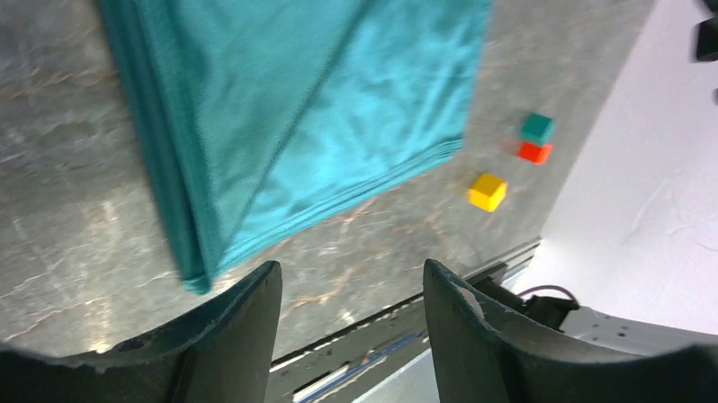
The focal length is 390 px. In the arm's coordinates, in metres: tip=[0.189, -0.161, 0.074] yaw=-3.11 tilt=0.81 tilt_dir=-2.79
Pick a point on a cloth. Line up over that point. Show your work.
Cloth: at (300, 96)
Where the gripper would land: (247, 193)
Offset right in the picture: about 0.037 m
Offset up in the picture: about 0.038 m
Picture right, in the arm's axes = (cos(yaw), sin(yaw)) = (cos(-3.11), sin(-3.11)) = (-1.000, -0.032)
Picture up, in the arm's axes = (-sin(yaw), cos(yaw)) = (0.032, -1.000)
Move = offset right * picture right + offset up * picture up = 0.037 * (-1.000, -0.032) + 0.038 * (0.032, -1.000) = (-0.036, -0.039) m
New position = tip + move = (0.189, -0.161) + (-0.036, -0.039) = (0.153, -0.200) m
Length of the move = sqrt((-0.036)^2 + (-0.039)^2) = 0.053 m
Lined up already (within 0.02 m)? 0.053 >= 0.02, so no
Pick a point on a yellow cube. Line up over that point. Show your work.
Yellow cube: at (488, 189)
Where the gripper would land: (247, 193)
Offset right in the picture: about 0.256 m
Offset up in the picture: about -0.113 m
Picture right, in the arm's axes = (cos(yaw), sin(yaw)) = (cos(-3.11), sin(-3.11)) = (-1.000, -0.032)
Picture up, in the arm's axes = (-sin(yaw), cos(yaw)) = (0.032, -1.000)
Move = offset right * picture right + offset up * picture up = 0.256 * (-1.000, -0.032) + (-0.113) * (0.032, -1.000) = (-0.260, 0.105) m
New position = tip + move = (0.189, -0.161) + (-0.260, 0.105) = (-0.071, -0.056) m
Length of the move = sqrt((-0.260)^2 + 0.105^2) = 0.280 m
Lined up already (within 0.02 m)? 0.280 >= 0.02, so no
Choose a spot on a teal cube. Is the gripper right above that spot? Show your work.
Teal cube: at (538, 129)
Where the gripper would land: (247, 193)
Offset right in the picture: about 0.347 m
Offset up in the picture: about -0.077 m (as if seen from straight overhead; perspective puts the point's pixel above the landing spot)
Picture right, in the arm's axes = (cos(yaw), sin(yaw)) = (cos(-3.11), sin(-3.11)) = (-1.000, -0.032)
Picture up, in the arm's axes = (-sin(yaw), cos(yaw)) = (0.032, -1.000)
Move = offset right * picture right + offset up * picture up = 0.347 * (-1.000, -0.032) + (-0.077) * (0.032, -1.000) = (-0.349, 0.066) m
New position = tip + move = (0.189, -0.161) + (-0.349, 0.066) = (-0.160, -0.095) m
Length of the move = sqrt((-0.349)^2 + 0.066^2) = 0.355 m
Lined up (within 0.02 m)? 0.355 >= 0.02, so no
